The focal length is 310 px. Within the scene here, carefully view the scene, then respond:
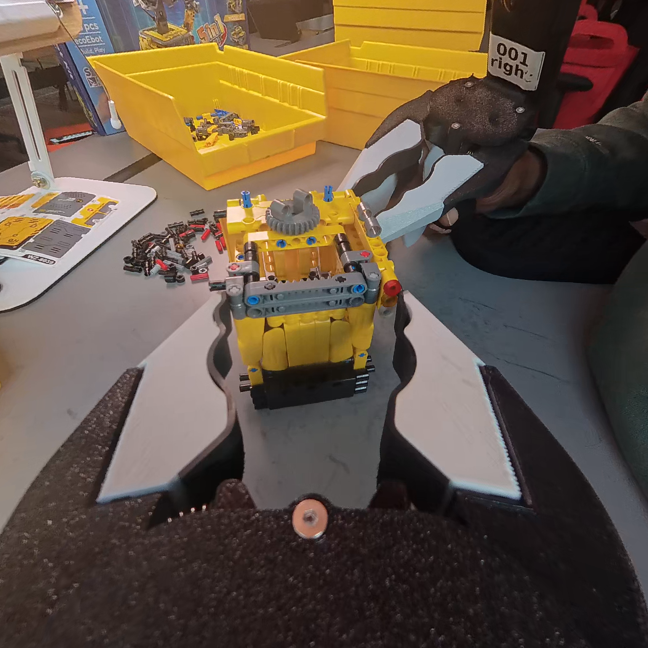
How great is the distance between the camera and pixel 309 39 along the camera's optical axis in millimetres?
810

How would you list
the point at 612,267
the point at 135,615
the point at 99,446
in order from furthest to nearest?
the point at 612,267 → the point at 99,446 → the point at 135,615

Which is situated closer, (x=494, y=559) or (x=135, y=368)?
(x=494, y=559)

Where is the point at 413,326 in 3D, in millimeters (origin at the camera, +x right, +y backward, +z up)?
(32, -109, -1)

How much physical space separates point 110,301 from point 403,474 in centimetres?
28.3

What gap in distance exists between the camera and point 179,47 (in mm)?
510

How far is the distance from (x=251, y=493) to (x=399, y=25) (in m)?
0.808

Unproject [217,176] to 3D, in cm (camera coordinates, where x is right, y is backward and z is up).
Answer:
(-13.5, -38.5, 18.6)

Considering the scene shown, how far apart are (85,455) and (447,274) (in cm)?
29.3

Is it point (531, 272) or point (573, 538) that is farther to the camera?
point (531, 272)

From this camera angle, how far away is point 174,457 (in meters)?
0.065

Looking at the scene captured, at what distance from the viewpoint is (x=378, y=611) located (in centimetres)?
4.2

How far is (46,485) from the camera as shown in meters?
0.059

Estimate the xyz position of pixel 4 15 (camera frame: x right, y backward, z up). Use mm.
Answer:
(-239, -225, 232)

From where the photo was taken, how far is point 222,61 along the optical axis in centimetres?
53.5

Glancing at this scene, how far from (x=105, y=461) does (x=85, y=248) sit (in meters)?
0.324

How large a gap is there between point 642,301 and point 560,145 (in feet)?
0.486

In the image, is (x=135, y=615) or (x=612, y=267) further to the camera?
(x=612, y=267)

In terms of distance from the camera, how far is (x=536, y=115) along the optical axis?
21.3cm

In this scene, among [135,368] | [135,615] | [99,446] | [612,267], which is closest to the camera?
[135,615]

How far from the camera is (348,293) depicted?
0.134 m

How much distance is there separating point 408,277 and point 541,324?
11.3cm

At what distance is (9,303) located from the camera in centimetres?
25.3
